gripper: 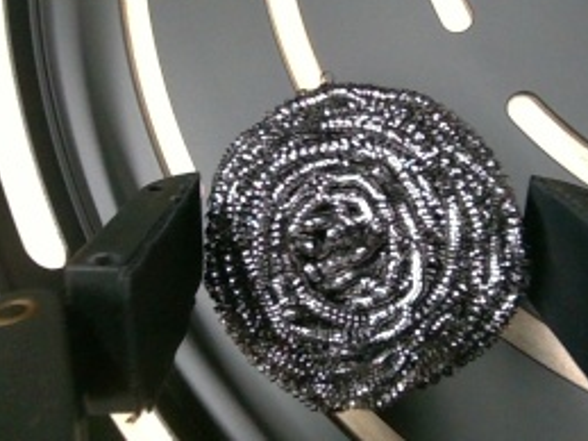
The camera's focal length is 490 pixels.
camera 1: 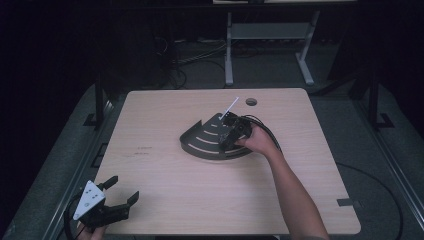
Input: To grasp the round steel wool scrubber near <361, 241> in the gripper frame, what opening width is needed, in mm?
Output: 50
